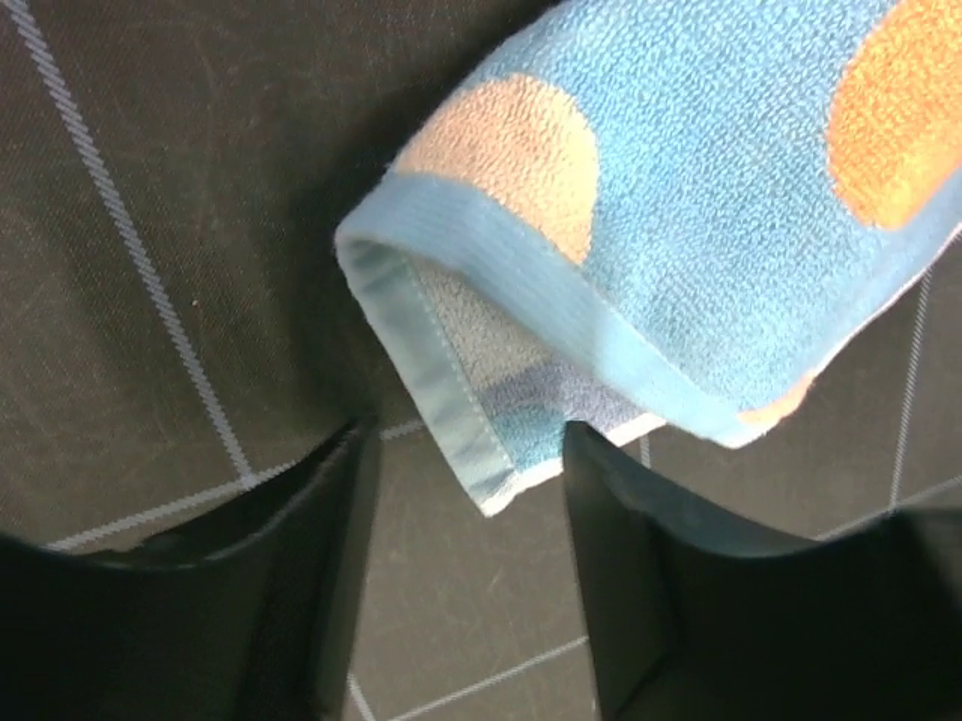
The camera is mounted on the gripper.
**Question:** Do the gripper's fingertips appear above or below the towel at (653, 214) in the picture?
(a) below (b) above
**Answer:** (a)

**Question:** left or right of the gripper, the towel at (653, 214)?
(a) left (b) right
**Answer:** (b)

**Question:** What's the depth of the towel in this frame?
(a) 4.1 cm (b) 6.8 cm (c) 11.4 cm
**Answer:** (c)

